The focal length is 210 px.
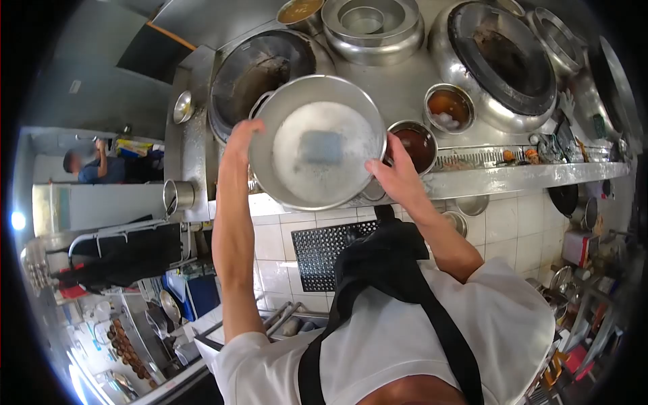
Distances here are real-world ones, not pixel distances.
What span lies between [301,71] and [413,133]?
40.3cm

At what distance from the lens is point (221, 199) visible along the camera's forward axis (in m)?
0.344

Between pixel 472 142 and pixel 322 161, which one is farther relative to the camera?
pixel 472 142

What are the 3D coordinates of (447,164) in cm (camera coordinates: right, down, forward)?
(36.6, -11.3, 59.1)

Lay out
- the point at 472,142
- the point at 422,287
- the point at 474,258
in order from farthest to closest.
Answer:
the point at 472,142 → the point at 474,258 → the point at 422,287

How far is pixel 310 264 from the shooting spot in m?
1.546

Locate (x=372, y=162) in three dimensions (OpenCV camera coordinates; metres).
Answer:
(0.063, -0.061, 0.329)

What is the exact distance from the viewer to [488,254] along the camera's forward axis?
3.947 ft

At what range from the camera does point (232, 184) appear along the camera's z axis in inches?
13.89

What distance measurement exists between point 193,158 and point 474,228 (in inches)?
69.09

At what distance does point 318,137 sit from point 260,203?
0.384m

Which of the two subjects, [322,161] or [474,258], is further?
[322,161]

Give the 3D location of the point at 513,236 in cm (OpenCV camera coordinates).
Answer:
(131.6, 26.9, 108.0)

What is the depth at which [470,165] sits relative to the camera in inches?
22.35

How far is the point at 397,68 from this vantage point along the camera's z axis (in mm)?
629

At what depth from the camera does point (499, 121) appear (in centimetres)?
48.0

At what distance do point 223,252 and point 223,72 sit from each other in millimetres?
753

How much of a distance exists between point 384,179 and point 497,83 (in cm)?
51.9

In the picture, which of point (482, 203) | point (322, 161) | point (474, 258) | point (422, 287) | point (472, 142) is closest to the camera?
point (422, 287)

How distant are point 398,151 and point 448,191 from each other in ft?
1.015

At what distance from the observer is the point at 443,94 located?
0.541 m

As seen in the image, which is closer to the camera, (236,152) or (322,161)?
(236,152)

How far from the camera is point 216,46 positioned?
773 mm
